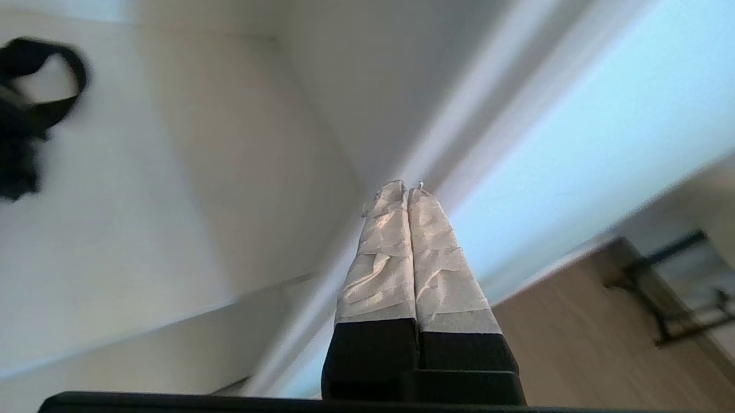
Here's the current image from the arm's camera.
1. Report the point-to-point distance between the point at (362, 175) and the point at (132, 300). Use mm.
~363 millimetres
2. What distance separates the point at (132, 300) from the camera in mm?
~369 millimetres
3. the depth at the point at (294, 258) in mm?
~476 millimetres
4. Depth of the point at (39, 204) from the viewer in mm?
~394 millimetres
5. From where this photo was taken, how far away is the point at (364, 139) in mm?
~593 millimetres
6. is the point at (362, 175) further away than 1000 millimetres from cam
no
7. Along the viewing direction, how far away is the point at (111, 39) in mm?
~601 millimetres
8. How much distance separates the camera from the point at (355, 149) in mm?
~617 millimetres
